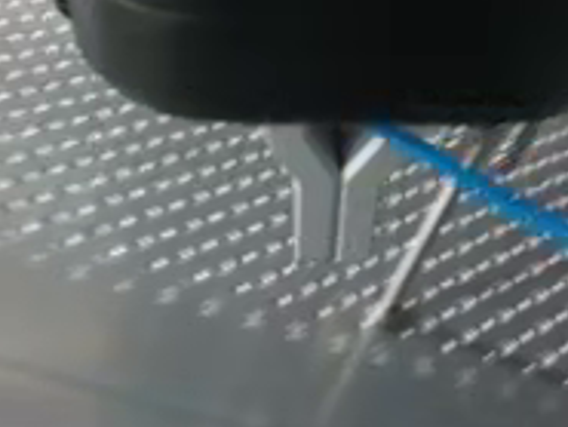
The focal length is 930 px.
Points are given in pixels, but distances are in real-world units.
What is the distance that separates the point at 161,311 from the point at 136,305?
0.01 m

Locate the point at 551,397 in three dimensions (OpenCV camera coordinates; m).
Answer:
(0.123, 0.084, 0.434)

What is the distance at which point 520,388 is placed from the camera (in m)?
0.43

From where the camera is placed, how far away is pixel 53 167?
449 mm

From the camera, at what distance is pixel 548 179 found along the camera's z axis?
1.801 feet

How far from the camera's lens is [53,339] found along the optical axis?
383 mm

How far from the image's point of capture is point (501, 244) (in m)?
0.50

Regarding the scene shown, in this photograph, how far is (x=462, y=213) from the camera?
19.94 inches

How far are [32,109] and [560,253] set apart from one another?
0.29m

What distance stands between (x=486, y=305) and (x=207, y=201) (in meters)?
0.15

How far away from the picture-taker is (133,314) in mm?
401

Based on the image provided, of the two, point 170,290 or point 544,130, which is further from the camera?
point 544,130

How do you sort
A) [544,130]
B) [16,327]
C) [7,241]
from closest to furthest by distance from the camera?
[16,327] → [7,241] → [544,130]

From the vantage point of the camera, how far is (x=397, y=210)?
0.50m

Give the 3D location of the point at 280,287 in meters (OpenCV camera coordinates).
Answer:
(-0.001, 0.034, 0.435)

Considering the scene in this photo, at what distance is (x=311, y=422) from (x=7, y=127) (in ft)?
0.68

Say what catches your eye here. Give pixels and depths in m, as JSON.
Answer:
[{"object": "thin post", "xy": [419, 247], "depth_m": 0.405}]
